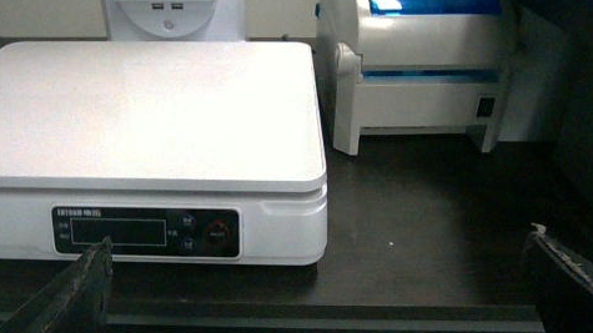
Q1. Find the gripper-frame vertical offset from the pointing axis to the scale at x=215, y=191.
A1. Down 5.2 in.

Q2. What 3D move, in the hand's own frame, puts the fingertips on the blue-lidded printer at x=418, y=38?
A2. Right 5.0 in; down 3.1 in; forward 14.7 in.

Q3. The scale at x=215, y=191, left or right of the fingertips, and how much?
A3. Left 1.8 in.

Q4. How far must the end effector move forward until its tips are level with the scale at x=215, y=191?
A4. 8.1 in.

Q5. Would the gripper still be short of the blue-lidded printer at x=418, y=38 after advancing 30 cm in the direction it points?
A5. Yep.

